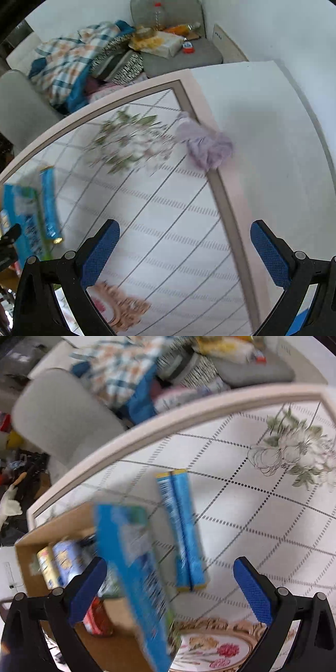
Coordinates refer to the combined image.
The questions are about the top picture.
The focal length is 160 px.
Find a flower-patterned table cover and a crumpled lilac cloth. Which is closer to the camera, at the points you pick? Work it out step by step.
Flower-patterned table cover: at (160, 207), depth ≈ 26.0 cm
Crumpled lilac cloth: at (206, 146), depth ≈ 23.4 cm
Compare the depths: 23.4 < 26.0
Closer: crumpled lilac cloth
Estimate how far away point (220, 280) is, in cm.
24.0
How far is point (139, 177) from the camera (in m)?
0.266
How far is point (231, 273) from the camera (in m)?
0.242
